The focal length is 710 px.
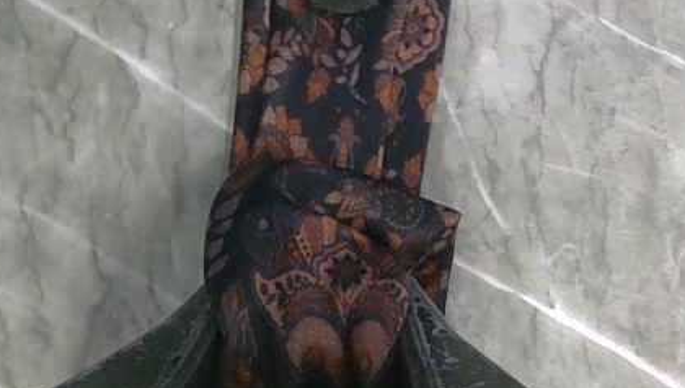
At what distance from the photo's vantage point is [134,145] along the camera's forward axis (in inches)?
6.27

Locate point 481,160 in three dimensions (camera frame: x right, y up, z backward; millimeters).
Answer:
(34, 8, -169)

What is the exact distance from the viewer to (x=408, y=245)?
0.133 meters

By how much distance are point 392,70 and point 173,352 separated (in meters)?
0.093

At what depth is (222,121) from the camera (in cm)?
16.3

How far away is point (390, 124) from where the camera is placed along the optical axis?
164 mm

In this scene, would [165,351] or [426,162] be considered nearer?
[165,351]

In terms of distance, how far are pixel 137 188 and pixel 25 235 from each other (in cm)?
2.5

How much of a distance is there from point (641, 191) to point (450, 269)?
5.6cm

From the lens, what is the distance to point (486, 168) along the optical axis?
169mm

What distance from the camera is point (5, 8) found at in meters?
0.163

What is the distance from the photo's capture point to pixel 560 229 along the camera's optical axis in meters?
0.168

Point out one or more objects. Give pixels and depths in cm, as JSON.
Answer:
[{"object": "flat strip", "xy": [348, 70], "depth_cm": 16.4}, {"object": "small roll", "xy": [323, 250], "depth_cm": 12.1}]

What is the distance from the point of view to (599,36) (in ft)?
0.595

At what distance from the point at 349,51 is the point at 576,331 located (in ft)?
0.276

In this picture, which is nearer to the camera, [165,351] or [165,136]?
[165,351]

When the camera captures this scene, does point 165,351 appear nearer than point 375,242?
Yes

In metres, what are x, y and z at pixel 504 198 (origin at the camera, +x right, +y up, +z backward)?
(0.039, -0.001, -0.168)
